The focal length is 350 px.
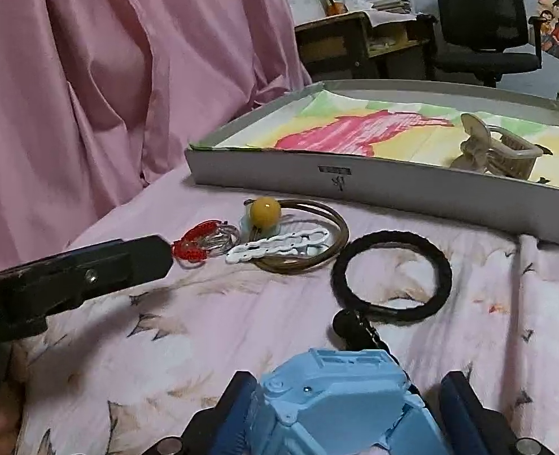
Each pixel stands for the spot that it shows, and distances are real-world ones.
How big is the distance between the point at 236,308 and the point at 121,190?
1.465ft

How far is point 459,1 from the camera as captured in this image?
1360mm

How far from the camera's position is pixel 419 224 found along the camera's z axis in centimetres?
18.6

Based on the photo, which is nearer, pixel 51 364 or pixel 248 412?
pixel 248 412

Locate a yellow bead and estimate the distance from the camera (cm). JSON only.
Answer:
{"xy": [264, 207], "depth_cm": 19.5}

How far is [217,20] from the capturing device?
814mm

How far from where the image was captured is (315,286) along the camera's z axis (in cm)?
15.7

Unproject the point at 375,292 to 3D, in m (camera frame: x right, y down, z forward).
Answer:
(0.043, 0.029, 0.151)

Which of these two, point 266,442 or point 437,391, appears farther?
point 437,391

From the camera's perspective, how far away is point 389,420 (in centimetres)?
8.7

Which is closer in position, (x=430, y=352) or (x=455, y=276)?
(x=430, y=352)

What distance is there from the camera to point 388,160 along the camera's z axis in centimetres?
19.1

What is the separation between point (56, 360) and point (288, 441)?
0.451 feet

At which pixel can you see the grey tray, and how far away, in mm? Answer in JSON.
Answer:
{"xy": [399, 191], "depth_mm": 197}

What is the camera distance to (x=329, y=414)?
8.2 centimetres

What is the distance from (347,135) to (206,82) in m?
0.643

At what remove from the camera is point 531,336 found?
10.0cm

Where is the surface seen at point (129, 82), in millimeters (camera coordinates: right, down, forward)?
(-293, -282, 580)

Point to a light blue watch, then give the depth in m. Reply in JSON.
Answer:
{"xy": [344, 417], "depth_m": 0.083}

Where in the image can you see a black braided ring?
[394,275]

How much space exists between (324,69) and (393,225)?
0.996 meters
